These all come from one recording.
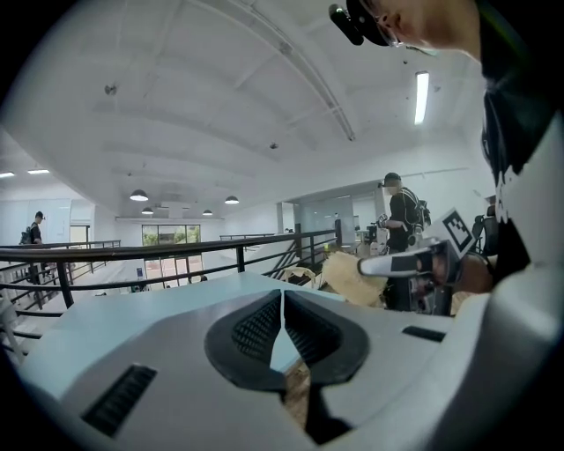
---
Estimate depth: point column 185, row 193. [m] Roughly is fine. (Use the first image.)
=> 5.5
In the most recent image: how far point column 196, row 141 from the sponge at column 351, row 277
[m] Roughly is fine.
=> 4.5
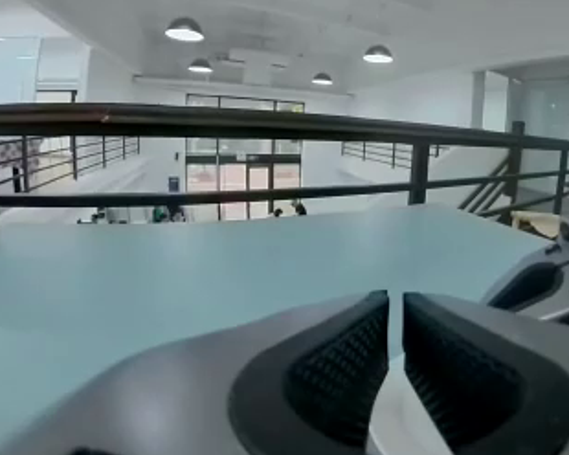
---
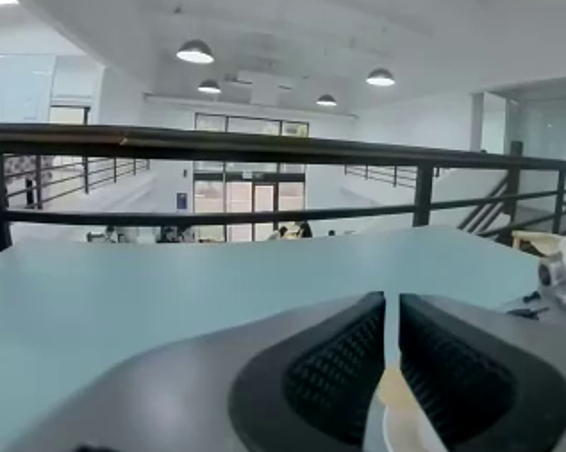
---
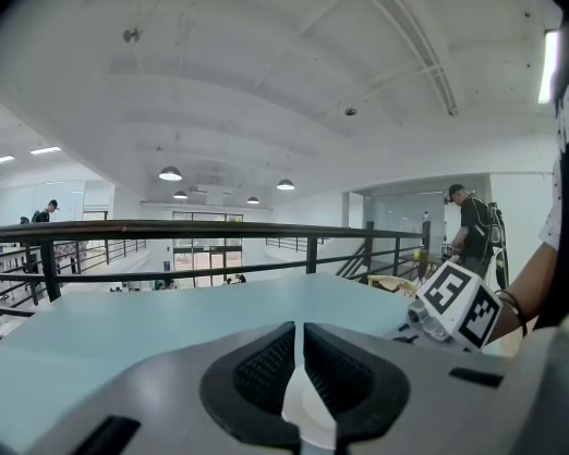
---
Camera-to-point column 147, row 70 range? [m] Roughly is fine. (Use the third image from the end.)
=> 6.0
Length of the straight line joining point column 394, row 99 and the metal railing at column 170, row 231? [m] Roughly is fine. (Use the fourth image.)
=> 4.1
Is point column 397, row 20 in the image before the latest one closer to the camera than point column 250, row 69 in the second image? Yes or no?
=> Yes
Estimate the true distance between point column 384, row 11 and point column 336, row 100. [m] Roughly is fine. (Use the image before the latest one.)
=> 2.7
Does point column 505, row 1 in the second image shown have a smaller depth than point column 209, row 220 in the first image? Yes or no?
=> Yes
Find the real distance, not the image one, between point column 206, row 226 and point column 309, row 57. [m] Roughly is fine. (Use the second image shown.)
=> 6.6
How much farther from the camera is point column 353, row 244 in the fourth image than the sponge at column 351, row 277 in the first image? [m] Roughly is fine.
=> 3.5
